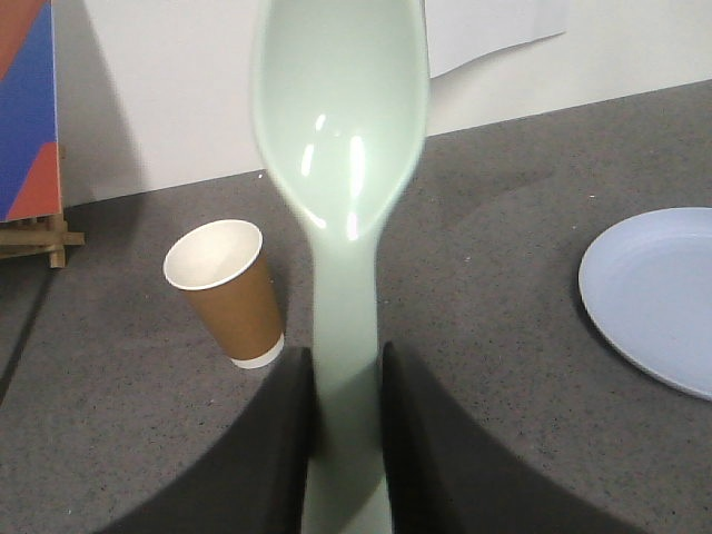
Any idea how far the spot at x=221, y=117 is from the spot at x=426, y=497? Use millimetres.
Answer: 770 millimetres
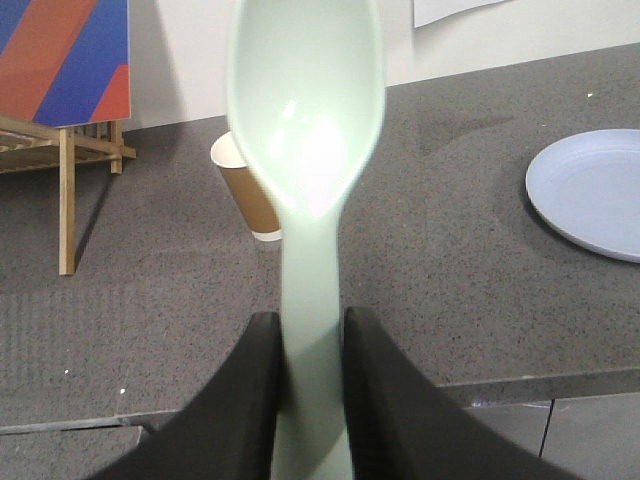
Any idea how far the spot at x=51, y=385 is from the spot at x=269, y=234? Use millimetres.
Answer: 296 millimetres
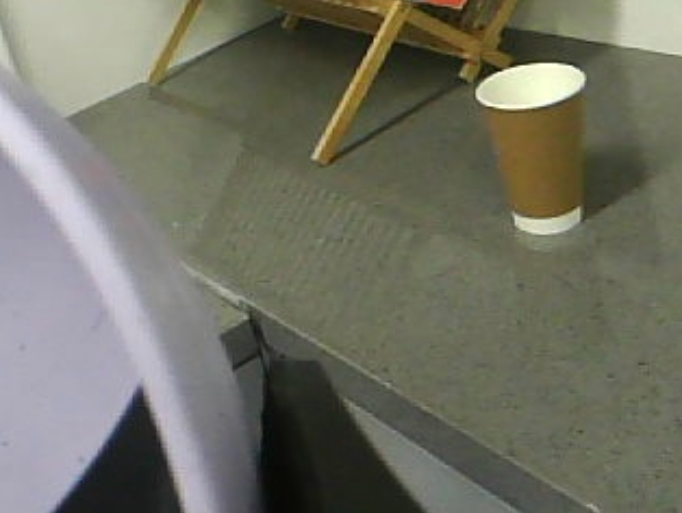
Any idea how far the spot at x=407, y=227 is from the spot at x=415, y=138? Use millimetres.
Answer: 193 millimetres
